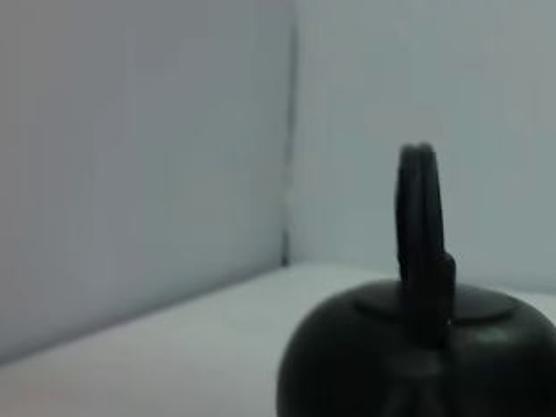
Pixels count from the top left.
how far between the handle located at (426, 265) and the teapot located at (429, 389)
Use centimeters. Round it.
5 centimeters.
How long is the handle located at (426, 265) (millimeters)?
82 millimeters.
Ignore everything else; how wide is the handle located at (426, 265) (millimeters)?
20 millimeters.
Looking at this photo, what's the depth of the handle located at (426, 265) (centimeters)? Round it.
43 centimeters.
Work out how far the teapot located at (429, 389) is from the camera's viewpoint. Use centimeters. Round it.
42 centimeters.
